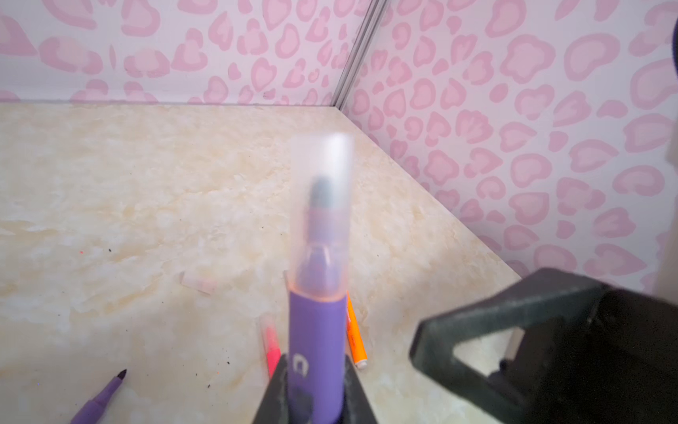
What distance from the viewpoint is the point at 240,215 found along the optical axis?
1.270 ft

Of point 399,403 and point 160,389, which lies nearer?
point 160,389

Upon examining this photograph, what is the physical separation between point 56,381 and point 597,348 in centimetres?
34.8

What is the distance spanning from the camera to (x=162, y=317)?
0.830 ft

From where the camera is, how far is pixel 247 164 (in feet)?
1.55

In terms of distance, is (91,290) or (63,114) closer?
(91,290)

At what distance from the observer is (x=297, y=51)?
665mm

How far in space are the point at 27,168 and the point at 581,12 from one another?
898 millimetres

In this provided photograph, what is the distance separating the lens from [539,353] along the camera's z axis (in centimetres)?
11.8

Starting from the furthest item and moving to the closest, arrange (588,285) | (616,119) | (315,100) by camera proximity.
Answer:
1. (315,100)
2. (616,119)
3. (588,285)

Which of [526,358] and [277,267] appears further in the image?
[277,267]

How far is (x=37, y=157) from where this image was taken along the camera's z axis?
30.1 centimetres

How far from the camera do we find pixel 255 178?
456 mm

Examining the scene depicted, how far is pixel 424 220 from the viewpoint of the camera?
0.61m

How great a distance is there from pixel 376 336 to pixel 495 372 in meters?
0.24

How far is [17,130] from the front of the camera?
1.028 ft

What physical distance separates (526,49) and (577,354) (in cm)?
65.7

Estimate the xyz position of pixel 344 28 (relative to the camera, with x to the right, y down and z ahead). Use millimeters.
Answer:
(10, -457, 723)

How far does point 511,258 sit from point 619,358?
65.5 centimetres

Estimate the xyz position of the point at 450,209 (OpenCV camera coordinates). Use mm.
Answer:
(295, -6, 753)

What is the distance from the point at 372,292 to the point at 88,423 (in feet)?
1.07

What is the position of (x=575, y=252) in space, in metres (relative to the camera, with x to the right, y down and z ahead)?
(0.495, 0.080, 0.616)

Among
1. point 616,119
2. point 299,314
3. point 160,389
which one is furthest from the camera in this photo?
point 616,119
